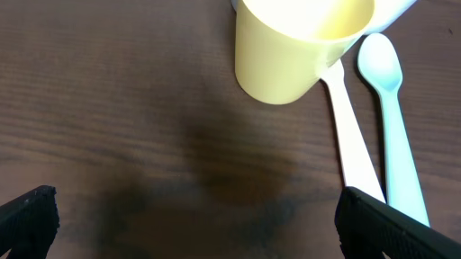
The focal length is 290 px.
- Is it untrue that the teal spoon at (380, 67) is not right of the yellow cup at (305, 5)?
= yes
- Between the teal spoon at (380, 67) and the yellow cup at (305, 5), which has the smaller pixel column number, counting from the image's left edge: the yellow cup at (305, 5) or the teal spoon at (380, 67)?
= the yellow cup
